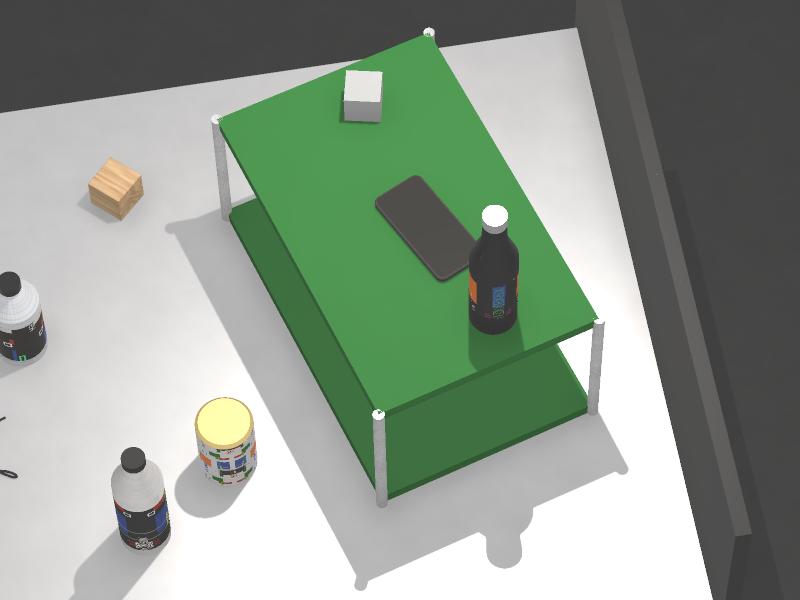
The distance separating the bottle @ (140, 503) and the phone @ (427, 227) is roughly forty-nine centimetres.
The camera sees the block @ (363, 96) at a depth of four hundred thirty-nine centimetres.
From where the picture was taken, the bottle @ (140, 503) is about four hundred twenty-six centimetres away.
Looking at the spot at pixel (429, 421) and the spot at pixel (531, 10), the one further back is the spot at pixel (531, 10).
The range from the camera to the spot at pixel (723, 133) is five hundred sixty-three centimetres.
